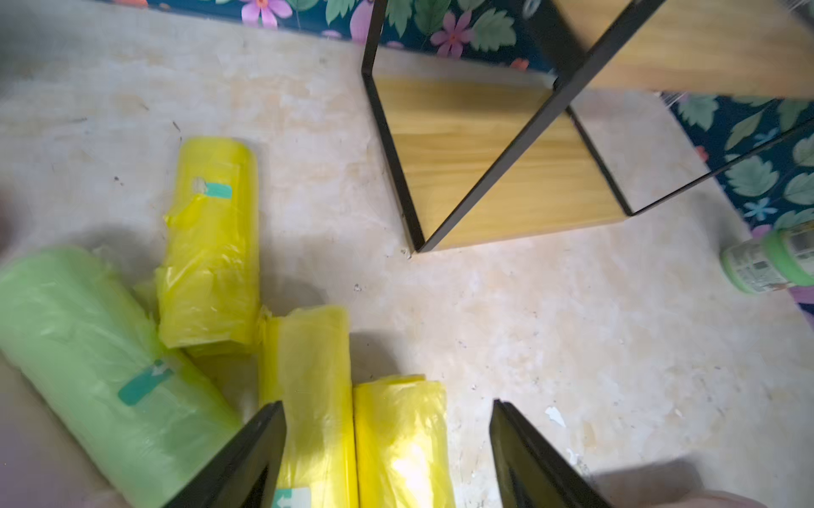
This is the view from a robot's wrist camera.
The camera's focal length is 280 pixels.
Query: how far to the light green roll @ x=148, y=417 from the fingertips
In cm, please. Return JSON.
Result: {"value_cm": 12.1}
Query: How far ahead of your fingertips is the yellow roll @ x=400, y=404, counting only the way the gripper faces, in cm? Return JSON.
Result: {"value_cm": 4.4}
